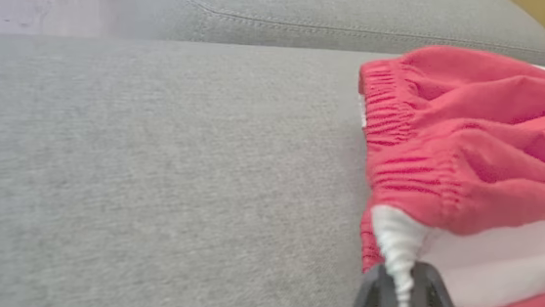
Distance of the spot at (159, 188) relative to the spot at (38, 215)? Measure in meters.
~0.039 m
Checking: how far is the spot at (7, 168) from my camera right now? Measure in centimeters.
~19.6 cm
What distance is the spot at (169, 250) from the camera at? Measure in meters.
~0.167 m
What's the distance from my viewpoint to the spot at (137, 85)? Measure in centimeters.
~26.4 cm
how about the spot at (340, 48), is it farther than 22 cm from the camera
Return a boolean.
True
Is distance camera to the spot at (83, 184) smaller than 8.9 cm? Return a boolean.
False
